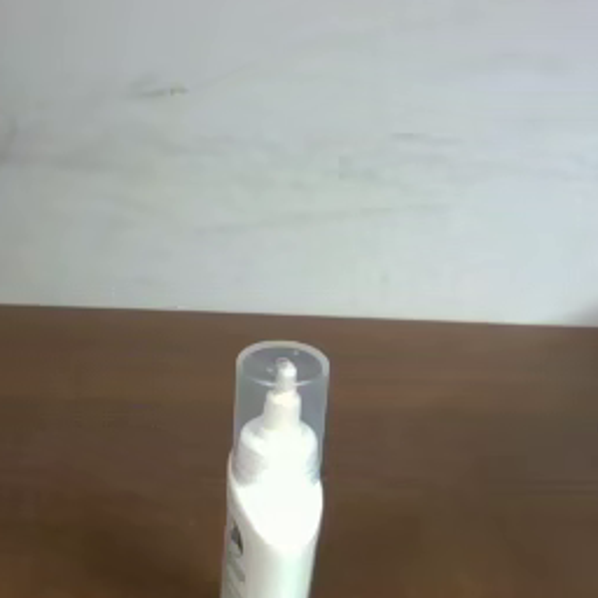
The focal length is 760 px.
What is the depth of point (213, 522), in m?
0.39
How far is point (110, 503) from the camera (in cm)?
40.1
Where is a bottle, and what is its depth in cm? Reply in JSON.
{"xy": [274, 494], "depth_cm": 24.5}
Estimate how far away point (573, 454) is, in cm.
45.7
